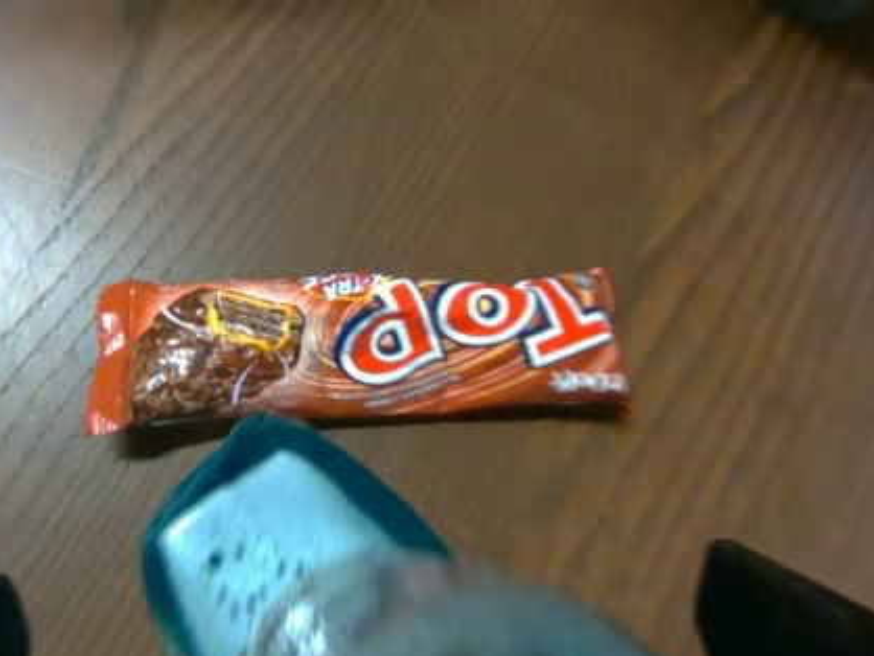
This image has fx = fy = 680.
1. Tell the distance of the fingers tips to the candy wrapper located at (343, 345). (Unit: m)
roughly 0.120 meters
